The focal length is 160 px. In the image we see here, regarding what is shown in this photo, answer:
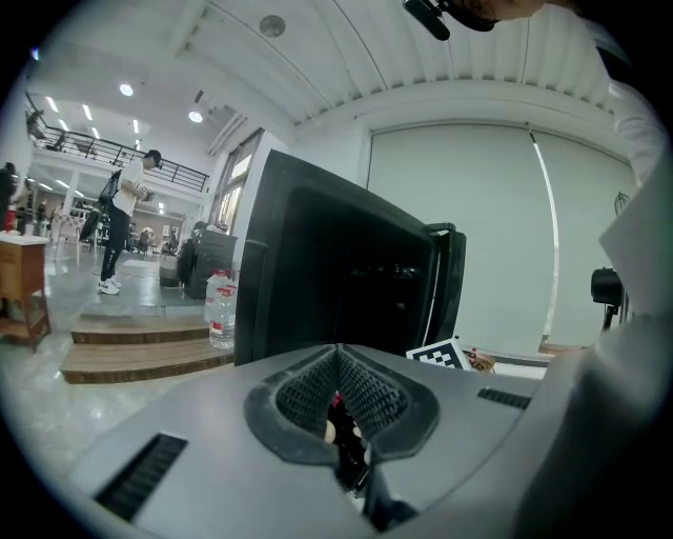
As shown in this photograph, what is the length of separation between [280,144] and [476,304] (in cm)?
368.9

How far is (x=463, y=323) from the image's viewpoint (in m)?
1.129

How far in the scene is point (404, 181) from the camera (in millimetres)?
1501

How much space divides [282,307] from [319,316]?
139mm

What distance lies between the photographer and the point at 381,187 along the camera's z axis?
5.356 feet

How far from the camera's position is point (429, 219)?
1.356m

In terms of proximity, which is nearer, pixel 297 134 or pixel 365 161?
pixel 365 161

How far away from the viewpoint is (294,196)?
0.636ft

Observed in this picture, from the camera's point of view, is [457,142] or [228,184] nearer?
[457,142]

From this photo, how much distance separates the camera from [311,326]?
0.545 metres

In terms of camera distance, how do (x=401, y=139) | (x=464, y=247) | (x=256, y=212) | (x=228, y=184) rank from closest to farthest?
(x=256, y=212) < (x=464, y=247) < (x=401, y=139) < (x=228, y=184)

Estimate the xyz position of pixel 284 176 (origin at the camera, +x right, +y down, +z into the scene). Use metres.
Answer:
(-0.063, -0.108, 0.172)

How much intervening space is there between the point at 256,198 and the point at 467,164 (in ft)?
6.346

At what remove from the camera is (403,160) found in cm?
151.5

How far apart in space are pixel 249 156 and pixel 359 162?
14.914 ft

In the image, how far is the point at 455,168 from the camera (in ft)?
4.001

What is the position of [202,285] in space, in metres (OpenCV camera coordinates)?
(-1.813, 0.259, 1.772)
